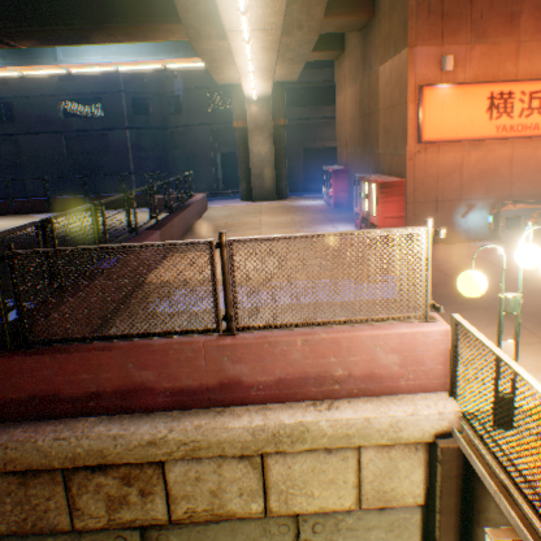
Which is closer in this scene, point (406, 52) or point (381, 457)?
point (381, 457)

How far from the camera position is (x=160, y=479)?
17.7ft

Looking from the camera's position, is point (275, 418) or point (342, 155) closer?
point (275, 418)

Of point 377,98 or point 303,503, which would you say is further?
point 377,98

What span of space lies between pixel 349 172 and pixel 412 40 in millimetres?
9440

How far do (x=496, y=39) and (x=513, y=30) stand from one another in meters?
0.53

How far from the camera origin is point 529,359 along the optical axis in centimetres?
607

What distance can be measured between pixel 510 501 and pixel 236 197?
99.4 feet

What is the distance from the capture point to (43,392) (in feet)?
17.2

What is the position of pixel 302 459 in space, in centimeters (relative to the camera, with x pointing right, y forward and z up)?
(40, 536, -230)

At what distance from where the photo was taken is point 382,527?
18.7 feet

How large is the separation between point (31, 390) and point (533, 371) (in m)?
6.52

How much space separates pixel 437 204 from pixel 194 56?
546 inches

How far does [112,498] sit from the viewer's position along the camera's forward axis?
5.44 meters

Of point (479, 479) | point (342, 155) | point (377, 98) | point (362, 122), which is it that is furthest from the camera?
point (342, 155)

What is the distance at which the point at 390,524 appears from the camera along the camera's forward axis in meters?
5.71

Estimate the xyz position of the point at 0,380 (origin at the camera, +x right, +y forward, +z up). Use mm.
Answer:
(-3235, 5196, -1288)

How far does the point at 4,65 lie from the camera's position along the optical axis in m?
19.3

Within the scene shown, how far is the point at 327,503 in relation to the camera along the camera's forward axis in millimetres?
5548

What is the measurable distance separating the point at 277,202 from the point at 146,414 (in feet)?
68.3

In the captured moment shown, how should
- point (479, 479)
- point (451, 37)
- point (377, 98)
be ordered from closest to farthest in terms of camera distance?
point (479, 479)
point (451, 37)
point (377, 98)

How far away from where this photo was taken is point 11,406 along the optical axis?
5.29 metres

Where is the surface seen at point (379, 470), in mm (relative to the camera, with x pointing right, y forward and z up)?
(1368, 5421, -2460)
